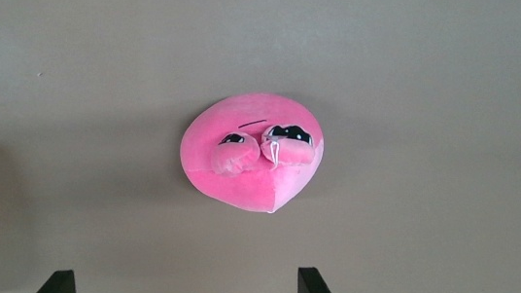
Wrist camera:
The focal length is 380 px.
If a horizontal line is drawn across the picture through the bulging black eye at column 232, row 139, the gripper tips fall below it.
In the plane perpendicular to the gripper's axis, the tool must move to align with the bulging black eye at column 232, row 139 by 1.4 inches right and 1.2 inches up.
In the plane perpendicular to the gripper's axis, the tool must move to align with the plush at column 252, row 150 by 2.1 inches right and 0.8 inches up.
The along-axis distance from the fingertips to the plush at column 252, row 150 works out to 8.7 inches.
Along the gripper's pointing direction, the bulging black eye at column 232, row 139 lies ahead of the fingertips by 9.4 inches.
